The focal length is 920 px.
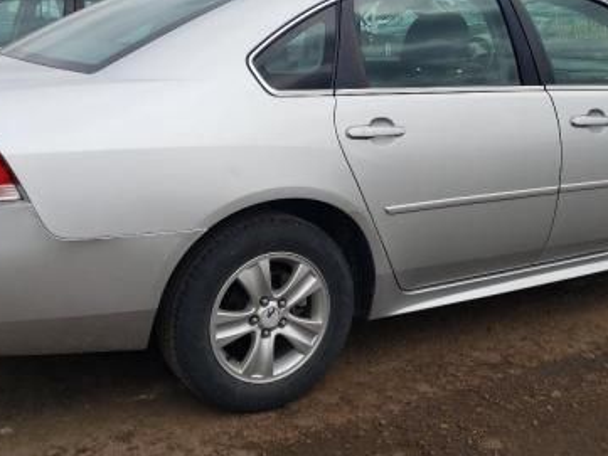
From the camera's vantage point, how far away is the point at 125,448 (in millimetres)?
2929

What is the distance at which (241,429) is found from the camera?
9.97ft

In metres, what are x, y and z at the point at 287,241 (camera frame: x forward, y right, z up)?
(3.01, -0.05, -0.04)

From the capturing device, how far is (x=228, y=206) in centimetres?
283

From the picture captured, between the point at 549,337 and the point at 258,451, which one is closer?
the point at 258,451

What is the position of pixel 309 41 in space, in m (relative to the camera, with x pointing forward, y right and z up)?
(3.11, 0.02, 0.63)

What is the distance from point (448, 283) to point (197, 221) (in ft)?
3.81

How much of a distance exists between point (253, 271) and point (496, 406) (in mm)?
993

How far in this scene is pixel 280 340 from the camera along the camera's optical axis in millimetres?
3161

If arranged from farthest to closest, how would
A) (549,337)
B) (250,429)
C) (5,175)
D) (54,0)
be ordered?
(54,0), (549,337), (250,429), (5,175)

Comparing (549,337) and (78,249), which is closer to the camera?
(78,249)

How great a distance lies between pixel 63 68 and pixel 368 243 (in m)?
1.19

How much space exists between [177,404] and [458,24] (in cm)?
176

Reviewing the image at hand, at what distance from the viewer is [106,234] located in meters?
2.68

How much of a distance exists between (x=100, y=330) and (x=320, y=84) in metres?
1.07

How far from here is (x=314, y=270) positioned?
10.2ft

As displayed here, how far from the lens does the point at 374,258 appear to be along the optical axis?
324 centimetres

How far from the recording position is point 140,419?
3116 millimetres

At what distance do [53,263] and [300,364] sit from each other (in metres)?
0.96

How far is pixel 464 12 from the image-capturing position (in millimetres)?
3533

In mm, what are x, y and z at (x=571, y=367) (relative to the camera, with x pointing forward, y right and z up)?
(3554, 1037, -541)

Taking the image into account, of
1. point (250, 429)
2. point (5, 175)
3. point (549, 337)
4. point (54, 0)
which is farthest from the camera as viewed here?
point (54, 0)
